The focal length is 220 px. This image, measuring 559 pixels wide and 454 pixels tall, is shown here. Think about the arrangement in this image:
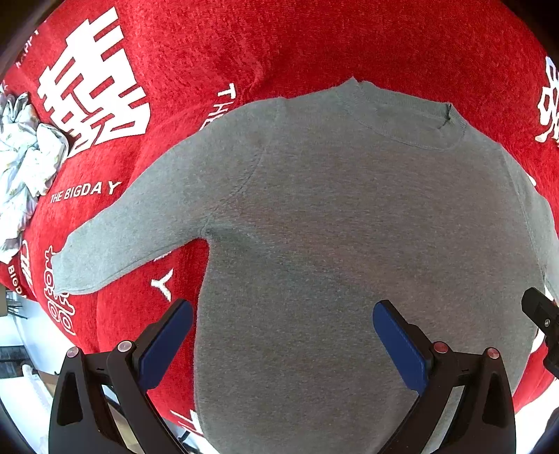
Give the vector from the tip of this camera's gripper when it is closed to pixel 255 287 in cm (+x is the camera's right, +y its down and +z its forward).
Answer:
(-1.8, 0.2, 2.3)

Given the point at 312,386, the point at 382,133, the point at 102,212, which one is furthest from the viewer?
the point at 102,212

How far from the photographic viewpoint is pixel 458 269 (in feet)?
0.447

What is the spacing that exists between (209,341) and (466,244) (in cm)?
23.5

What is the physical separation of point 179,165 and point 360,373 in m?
0.270

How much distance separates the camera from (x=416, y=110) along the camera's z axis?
177 mm

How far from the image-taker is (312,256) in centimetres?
15.2

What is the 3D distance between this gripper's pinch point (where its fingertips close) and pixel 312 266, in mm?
33

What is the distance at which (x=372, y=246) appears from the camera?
0.151 m

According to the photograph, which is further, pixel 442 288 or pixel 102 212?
pixel 102 212

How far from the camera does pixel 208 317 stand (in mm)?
155

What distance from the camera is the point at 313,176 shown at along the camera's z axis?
0.171 meters

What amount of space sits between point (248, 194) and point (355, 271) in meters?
0.106

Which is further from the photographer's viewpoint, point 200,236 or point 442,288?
point 200,236

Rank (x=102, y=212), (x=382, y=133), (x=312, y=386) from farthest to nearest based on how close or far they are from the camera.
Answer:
(x=102, y=212) → (x=382, y=133) → (x=312, y=386)

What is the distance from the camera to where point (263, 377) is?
0.443ft

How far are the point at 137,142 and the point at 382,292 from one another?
39.4 centimetres

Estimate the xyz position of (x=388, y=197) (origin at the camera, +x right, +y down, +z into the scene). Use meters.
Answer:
(0.088, -0.034, 0.160)

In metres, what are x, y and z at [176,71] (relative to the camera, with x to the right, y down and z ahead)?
(-0.137, -0.217, 0.191)

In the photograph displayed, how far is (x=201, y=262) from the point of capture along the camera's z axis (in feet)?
0.596

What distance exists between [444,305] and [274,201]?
0.164m

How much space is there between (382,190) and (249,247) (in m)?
0.117

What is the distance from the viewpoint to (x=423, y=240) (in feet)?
0.483

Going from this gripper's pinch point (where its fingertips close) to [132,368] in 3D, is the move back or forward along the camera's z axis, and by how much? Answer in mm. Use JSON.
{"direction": "back", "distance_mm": 79}

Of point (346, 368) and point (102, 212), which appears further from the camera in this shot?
point (102, 212)

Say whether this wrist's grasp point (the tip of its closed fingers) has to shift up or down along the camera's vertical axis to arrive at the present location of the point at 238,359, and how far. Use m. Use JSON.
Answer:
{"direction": "down", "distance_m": 0.056}

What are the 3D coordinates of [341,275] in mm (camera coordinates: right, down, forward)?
(43, 26, 148)
